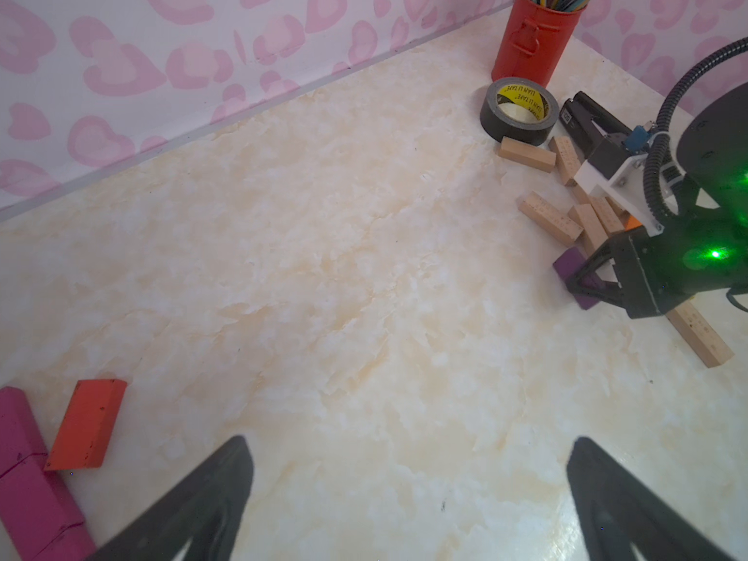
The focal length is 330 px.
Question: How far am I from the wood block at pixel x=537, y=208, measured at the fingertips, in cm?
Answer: about 35.8 cm

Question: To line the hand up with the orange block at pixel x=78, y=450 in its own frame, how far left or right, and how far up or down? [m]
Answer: 0.249 m to the left and 0.137 m down

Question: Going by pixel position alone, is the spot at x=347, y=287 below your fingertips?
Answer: no

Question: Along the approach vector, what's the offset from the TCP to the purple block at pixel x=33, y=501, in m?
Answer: about 0.073 m

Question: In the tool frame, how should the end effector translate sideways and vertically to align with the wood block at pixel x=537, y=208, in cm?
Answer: 15.5 cm to the right and 3.0 cm down

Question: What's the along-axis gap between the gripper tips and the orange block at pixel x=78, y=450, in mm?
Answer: about 98 mm

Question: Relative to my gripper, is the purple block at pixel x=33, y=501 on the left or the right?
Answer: left

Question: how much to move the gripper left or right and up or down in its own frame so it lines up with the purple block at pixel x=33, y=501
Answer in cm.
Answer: 26.6 cm to the left and 15.3 cm down

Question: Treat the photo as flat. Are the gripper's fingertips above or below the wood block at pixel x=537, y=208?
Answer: below

